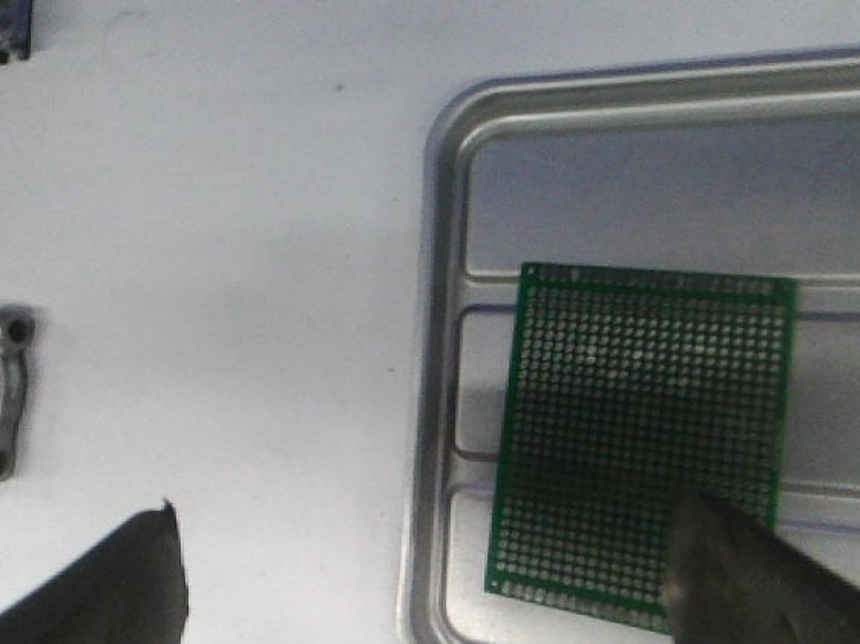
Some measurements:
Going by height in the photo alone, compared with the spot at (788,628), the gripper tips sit higher.
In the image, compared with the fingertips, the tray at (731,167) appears higher.
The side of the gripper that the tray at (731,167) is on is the right.
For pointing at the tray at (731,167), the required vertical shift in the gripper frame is up.
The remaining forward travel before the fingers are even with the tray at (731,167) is 8 cm.
